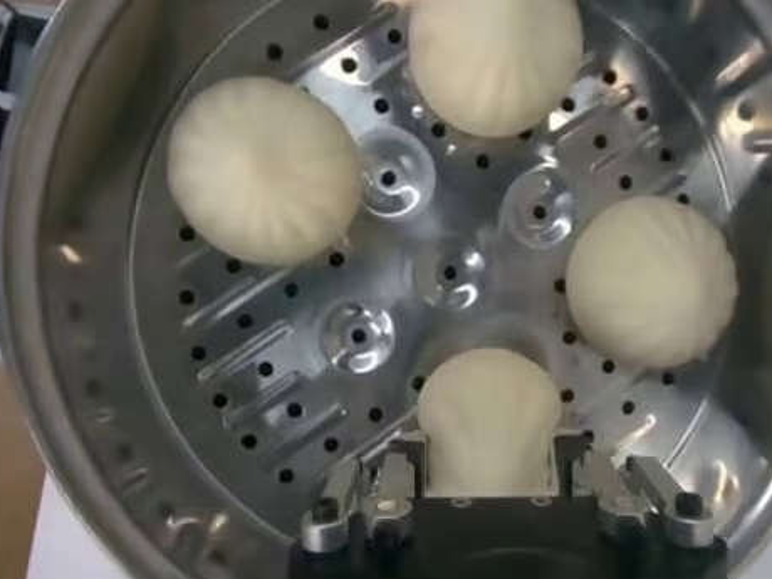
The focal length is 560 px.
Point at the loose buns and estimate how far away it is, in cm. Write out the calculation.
Position in the image: (264, 170)
Opposite edges: (217, 246), (312, 96)
Size in the image = √((312 − 217)² + (246 − 96)²) = 178 px
Actual size ≈ 7.0 cm
Distance = focal length × actual size ÷ size in the image = 560 × 7.0 ÷ 178 = 22.0 cm
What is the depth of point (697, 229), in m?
0.22
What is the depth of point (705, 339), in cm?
23.0
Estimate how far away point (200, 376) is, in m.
0.25
